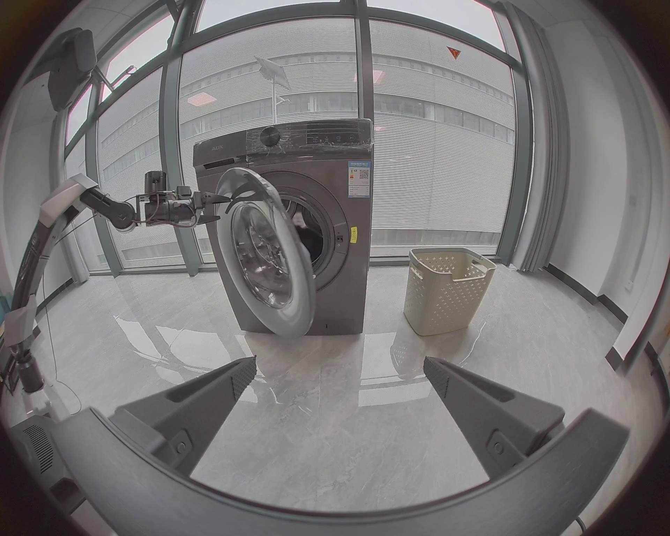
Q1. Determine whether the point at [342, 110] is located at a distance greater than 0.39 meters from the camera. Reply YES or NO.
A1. YES.

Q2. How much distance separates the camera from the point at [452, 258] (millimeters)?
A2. 859 millimeters.

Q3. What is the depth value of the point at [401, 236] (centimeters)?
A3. 138.0 centimeters.

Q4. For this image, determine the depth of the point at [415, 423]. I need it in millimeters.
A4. 439 millimeters.

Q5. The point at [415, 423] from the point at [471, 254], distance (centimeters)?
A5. 80.8 centimeters.

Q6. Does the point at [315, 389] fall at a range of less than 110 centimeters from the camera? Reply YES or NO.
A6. YES.

